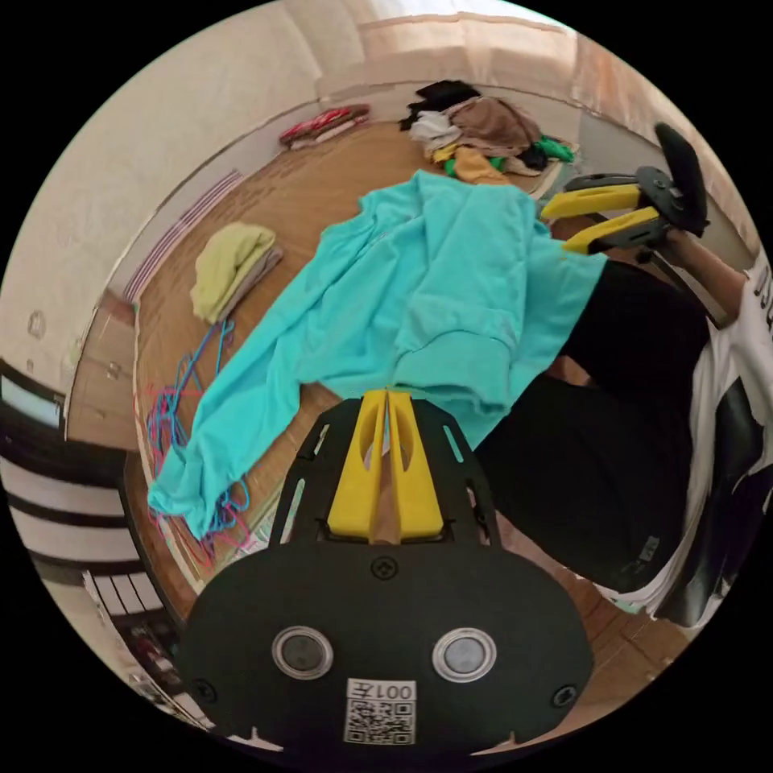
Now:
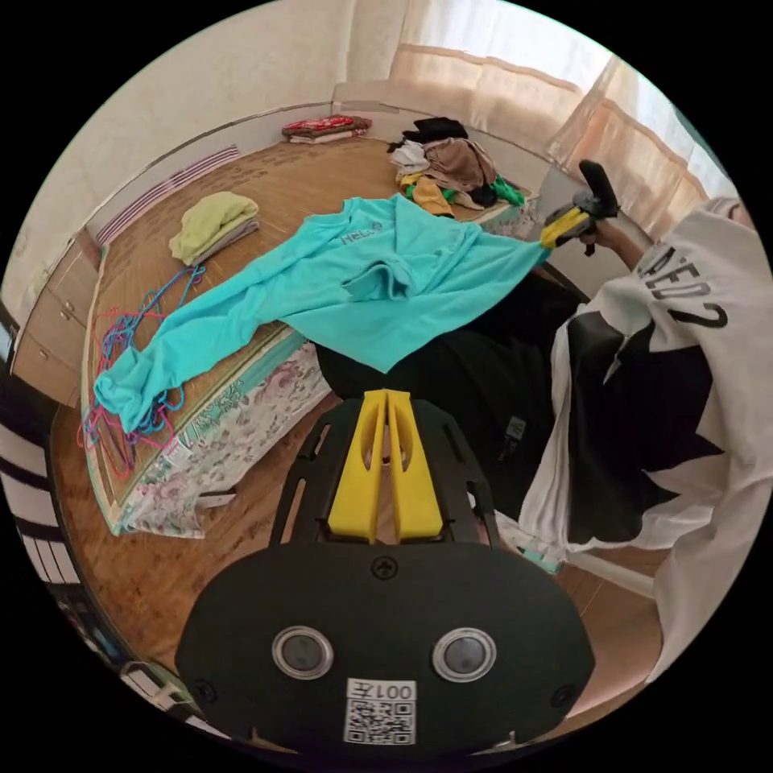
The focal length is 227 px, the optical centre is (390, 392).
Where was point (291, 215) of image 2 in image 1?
[315, 230]
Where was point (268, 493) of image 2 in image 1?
hidden
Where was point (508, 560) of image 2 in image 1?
on the gripper
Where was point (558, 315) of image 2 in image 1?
[694, 349]
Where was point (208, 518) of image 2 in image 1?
hidden
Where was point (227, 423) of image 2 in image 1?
hidden
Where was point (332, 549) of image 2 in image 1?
on the gripper
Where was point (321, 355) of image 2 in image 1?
hidden
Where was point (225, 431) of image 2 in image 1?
hidden
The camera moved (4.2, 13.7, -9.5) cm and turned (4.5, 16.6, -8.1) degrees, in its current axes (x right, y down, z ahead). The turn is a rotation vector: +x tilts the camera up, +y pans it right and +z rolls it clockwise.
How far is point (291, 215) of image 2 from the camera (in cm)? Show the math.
In image 1: (315, 230)
Lens distortion: too large to triangulate
Depth: about 51.7 cm
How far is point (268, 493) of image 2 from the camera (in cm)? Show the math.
In image 1: hidden, so can't triangulate
Depth: about 75.2 cm
